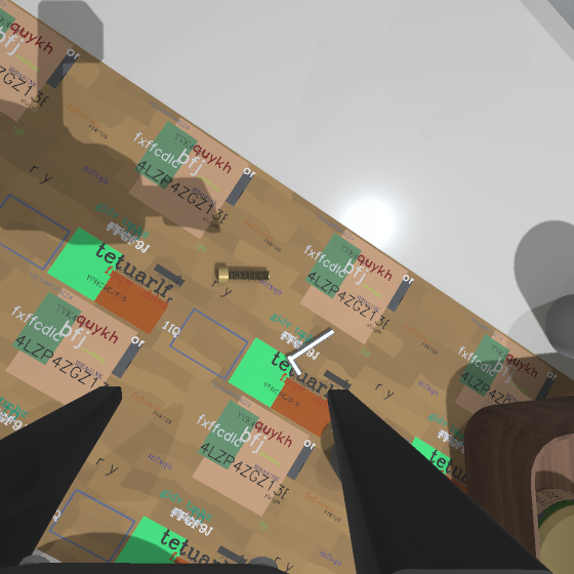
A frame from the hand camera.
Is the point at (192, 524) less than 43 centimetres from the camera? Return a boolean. true
